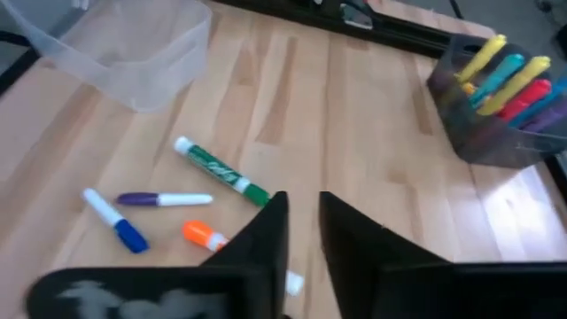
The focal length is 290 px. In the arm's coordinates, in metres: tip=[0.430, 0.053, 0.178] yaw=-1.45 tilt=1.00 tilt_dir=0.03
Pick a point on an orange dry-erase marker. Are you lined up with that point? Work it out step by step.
Orange dry-erase marker: pixel (199, 234)
Going straight down, the gripper lands at: (263, 299)
Error right in the picture ≈ -0.062 m
Error up in the picture ≈ 0.050 m
Picture right, in the arm's axes = (cos(yaw), sin(yaw)) = (cos(-1.45), sin(-1.45)) = (0.121, -0.993)
Picture up, in the arm's axes = (-sin(yaw), cos(yaw)) = (0.993, 0.121)
Move = error right · picture right + error up · picture up = -0.062 · (0.121, -0.993) + 0.050 · (0.993, 0.121) = (0.042, 0.068) m
Target = tip + move = (0.430, 0.053) + (0.042, 0.068) = (0.472, 0.121) m
Length of the move = √(0.042² + 0.068²) = 0.080 m
Lined up (within 0.02 m)? 0.080 ≥ 0.02, so no
